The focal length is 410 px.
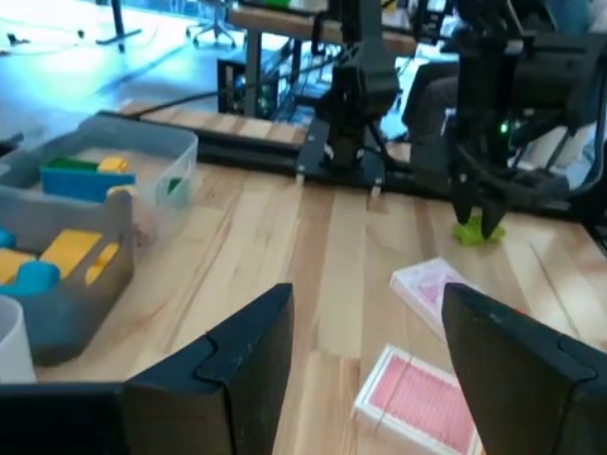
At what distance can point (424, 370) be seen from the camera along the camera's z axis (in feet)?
1.036

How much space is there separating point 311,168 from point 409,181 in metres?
0.138

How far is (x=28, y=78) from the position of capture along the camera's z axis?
3.135m

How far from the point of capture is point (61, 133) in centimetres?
54.5

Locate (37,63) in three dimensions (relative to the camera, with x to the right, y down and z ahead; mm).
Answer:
(-2102, -1300, 3423)

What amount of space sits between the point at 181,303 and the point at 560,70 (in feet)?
1.244

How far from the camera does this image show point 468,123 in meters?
0.391

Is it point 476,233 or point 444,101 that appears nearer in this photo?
point 476,233

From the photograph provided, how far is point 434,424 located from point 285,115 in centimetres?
233.0

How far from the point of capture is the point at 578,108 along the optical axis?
31.2 centimetres

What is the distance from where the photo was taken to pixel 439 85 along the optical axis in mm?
2150

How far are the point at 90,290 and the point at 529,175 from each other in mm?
395

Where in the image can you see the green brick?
[479,233]

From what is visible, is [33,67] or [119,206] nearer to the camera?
[119,206]

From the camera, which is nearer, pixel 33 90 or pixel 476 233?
pixel 476 233

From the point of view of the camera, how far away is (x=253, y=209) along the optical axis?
20.33 inches

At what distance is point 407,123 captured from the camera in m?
2.374

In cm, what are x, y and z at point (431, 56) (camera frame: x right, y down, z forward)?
(70.5, -93.9, 219.2)
